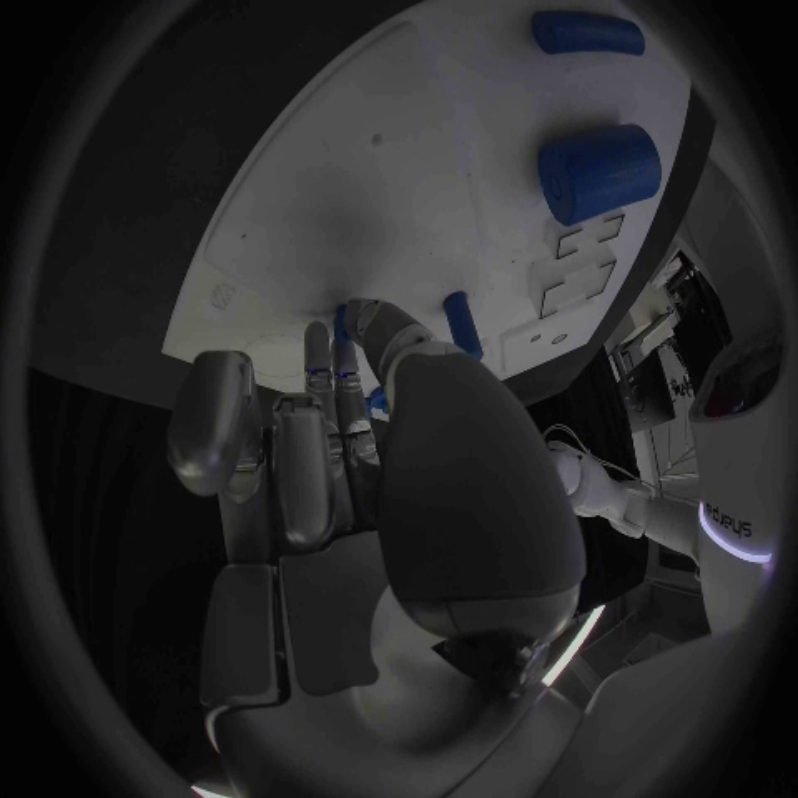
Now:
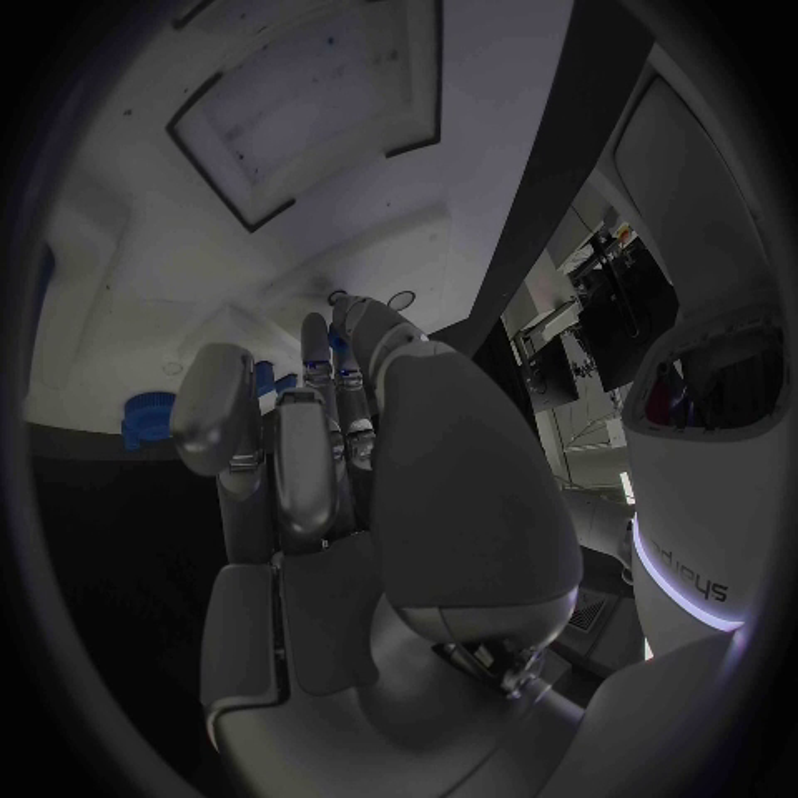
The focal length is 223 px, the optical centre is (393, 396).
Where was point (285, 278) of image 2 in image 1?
[519, 328]
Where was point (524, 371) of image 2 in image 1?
[622, 388]
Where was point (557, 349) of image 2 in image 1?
[655, 365]
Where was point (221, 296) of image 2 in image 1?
[490, 334]
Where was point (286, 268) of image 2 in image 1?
[522, 324]
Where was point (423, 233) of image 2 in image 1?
[580, 310]
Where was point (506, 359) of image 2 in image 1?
[605, 379]
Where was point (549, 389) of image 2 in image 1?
[647, 408]
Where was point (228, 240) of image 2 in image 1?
[511, 311]
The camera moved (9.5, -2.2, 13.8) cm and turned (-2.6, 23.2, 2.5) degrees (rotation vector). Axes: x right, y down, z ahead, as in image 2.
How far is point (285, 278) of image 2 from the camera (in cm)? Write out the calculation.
Match in image 1: (519, 328)
Lens distortion: too large to triangulate
Estimated depth ≈ 10.4 cm
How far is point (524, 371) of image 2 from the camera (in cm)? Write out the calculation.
Match in image 1: (622, 388)
Lens distortion: too large to triangulate
Estimated depth ≈ 152.1 cm
